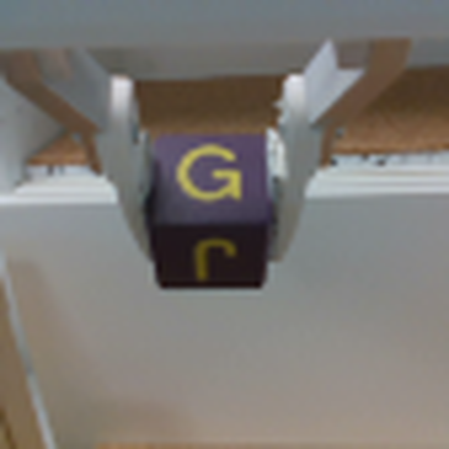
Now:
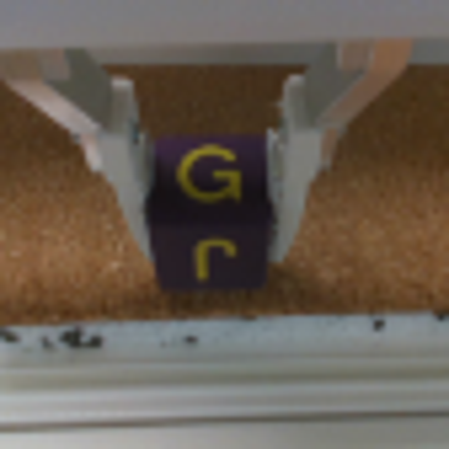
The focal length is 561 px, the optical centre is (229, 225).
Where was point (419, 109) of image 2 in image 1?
[402, 88]
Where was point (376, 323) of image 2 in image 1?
[332, 163]
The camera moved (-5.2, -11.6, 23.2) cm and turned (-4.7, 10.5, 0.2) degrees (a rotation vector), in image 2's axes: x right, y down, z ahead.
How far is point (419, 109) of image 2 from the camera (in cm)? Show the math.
Match in image 1: (402, 88)
Lens distortion: small
Corrected for the turn = (402, 88) rotated by (4.7, -10.5, -0.2) degrees = (296, 44)
Shift in x = 296 - 419 = -123 px
Pixels from centre = 296 - 229 = 67 px
Depth = (focal length * move right - pixels from centre * move ahead) / shift = (561 * (-5.2) - 67 * 23.2) / (-123) = (-2917.2 - 1554.4) / (-123) = -4471.6 / (-123) = 36.4 cm
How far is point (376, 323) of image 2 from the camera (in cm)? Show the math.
Match in image 1: (332, 163)
Lens distortion: small
Corrected for the turn = (332, 163) rotated by (4.7, -10.5, -0.2) degrees = (228, 117)
Shift in y = 117 - 323 = -206 px
Pixels from centre = 117 - 225 = -108 px
Depth = (focal length * move down - pixels from centre * move ahead) / shift = (561 * (-11.6) - (-108) * 23.2) / (-206) = (-6507.6 - (-2505.6)) / (-206) = -4002 / (-206) = 19.4 cm
